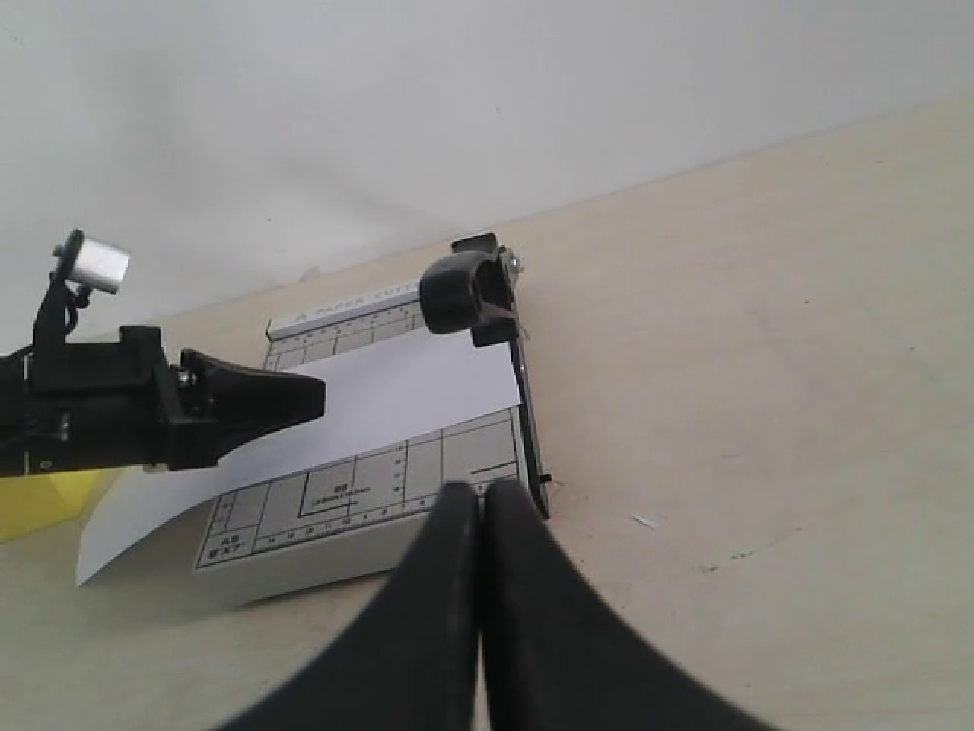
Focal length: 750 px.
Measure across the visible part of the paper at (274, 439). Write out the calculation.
True size ≈ 30.2 cm
Edges: (92, 515), (502, 346)
Size in pixels = √((502 − 92)² + (515 − 346)²) = 443 px
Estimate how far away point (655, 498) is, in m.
0.378
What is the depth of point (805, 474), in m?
0.364
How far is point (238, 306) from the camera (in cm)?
70.3
